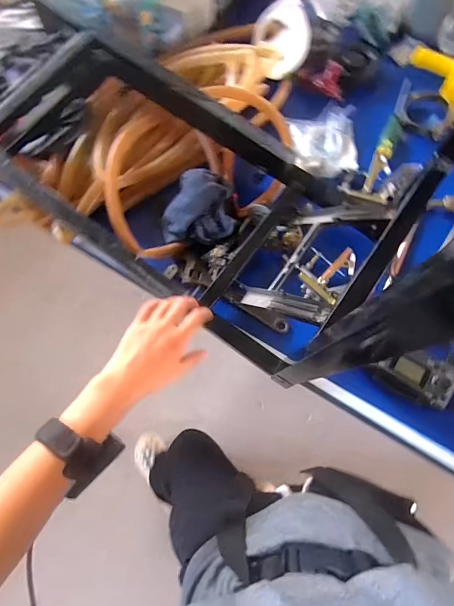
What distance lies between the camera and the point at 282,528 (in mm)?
378

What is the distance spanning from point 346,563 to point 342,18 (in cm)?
113.9

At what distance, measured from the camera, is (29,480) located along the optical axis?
0.305 m

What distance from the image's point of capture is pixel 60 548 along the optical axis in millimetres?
1068

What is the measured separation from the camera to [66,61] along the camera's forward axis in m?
0.718

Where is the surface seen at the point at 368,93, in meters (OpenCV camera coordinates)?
(0.330, -0.488, 0.867)

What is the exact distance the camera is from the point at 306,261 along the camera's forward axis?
672 mm

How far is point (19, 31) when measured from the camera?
0.835 metres

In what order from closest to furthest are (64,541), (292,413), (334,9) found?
(334,9) → (64,541) → (292,413)

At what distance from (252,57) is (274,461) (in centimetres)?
121.8

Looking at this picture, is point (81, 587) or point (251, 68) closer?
point (251, 68)

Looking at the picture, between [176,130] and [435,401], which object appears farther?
[176,130]

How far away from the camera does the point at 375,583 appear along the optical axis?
0.935 feet

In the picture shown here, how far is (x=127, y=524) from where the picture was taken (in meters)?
1.191

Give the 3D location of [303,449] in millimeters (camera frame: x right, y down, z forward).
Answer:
(272, 521, 1321)

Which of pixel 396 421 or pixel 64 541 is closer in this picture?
pixel 396 421

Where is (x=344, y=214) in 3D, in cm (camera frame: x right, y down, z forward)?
(18.2, -13.6, 57.5)

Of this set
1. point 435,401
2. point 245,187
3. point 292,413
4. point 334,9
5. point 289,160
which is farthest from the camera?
point 292,413

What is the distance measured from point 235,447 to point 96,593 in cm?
59.0

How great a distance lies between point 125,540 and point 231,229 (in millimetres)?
1068

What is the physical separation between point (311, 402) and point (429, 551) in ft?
3.199

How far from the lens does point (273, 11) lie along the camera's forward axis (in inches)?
31.62

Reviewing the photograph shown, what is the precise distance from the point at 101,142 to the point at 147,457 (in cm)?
90.1
